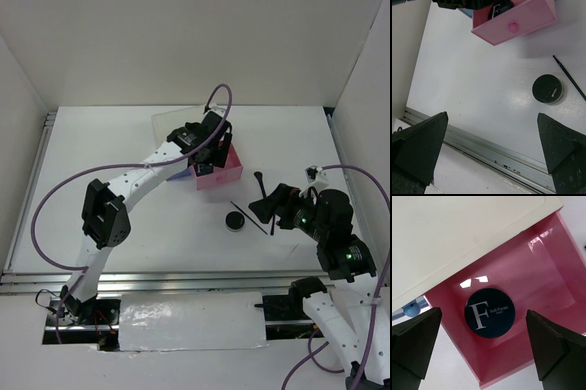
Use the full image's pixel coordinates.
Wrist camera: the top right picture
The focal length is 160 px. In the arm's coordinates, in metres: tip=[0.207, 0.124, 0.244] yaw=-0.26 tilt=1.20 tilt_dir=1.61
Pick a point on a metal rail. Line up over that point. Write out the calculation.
Metal rail: pixel (498, 151)
Where the gripper would land: (563, 125)
Gap right in the picture ≈ -0.172 m
Gap up in the picture ≈ -0.064 m
Picture right, in the arm's axes = (cos(yaw), sin(yaw)) = (cos(-0.26), sin(-0.26)) = (0.966, -0.257)
Picture up, in the arm's axes = (-sin(yaw), cos(yaw)) = (0.257, 0.966)
Move = gap right * picture right + gap up * picture up = -0.172 * (0.966, -0.257) + (-0.064) * (0.257, 0.966) = (-0.183, -0.018) m
Goal = tip + move = (0.207, 0.124) + (-0.183, -0.018) = (0.024, 0.106) m
Length of the move = sqrt((-0.183)^2 + (-0.018)^2) = 0.184 m
Lined up before moving (within 0.02 m)? 0.184 >= 0.02, so no
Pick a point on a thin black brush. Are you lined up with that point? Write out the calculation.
Thin black brush: pixel (576, 86)
Where the gripper would land: (563, 125)
Gap right in the picture ≈ 0.032 m
Gap up in the picture ≈ 0.077 m
Picture right, in the arm's axes = (cos(yaw), sin(yaw)) = (cos(-0.26), sin(-0.26)) = (0.966, -0.257)
Picture up, in the arm's axes = (-sin(yaw), cos(yaw)) = (0.257, 0.966)
Move = gap right * picture right + gap up * picture up = 0.032 * (0.966, -0.257) + 0.077 * (0.257, 0.966) = (0.051, 0.066) m
Goal = tip + move = (0.207, 0.124) + (0.051, 0.066) = (0.258, 0.190) m
Length of the move = sqrt(0.051^2 + 0.066^2) = 0.083 m
Lined up (within 0.02 m)? 0.083 >= 0.02, so no
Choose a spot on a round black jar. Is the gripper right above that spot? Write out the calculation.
Round black jar: pixel (548, 89)
Where the gripper would land: (563, 125)
Gap right in the picture ≈ -0.016 m
Gap up in the picture ≈ 0.073 m
Picture right, in the arm's axes = (cos(yaw), sin(yaw)) = (cos(-0.26), sin(-0.26)) = (0.966, -0.257)
Picture up, in the arm's axes = (-sin(yaw), cos(yaw)) = (0.257, 0.966)
Move = gap right * picture right + gap up * picture up = -0.016 * (0.966, -0.257) + 0.073 * (0.257, 0.966) = (0.003, 0.075) m
Goal = tip + move = (0.207, 0.124) + (0.003, 0.075) = (0.210, 0.199) m
Length of the move = sqrt(0.003^2 + 0.075^2) = 0.075 m
Lined up (within 0.02 m)? 0.075 >= 0.02, so no
